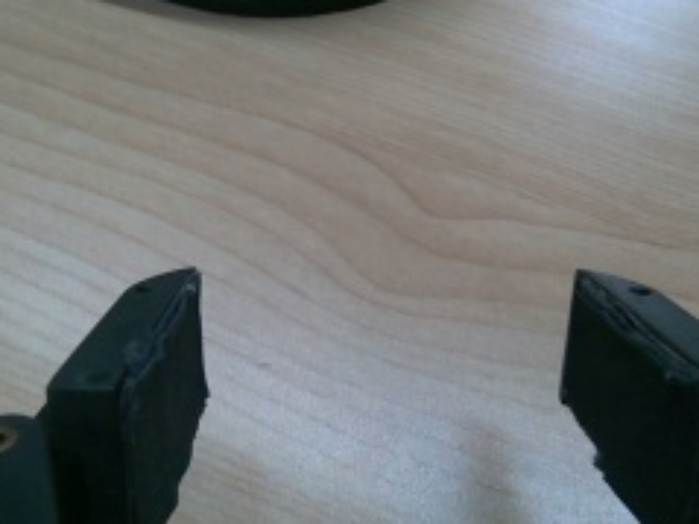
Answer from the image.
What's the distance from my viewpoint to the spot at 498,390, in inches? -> 5 in, roughly.
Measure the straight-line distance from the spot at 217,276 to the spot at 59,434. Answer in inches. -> Roughly 3 in.
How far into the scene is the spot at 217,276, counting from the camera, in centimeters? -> Looks like 15 cm.
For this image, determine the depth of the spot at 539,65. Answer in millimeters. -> Roughly 191 mm.
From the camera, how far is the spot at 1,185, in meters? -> Depth: 0.17 m.
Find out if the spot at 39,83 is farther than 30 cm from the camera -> No.
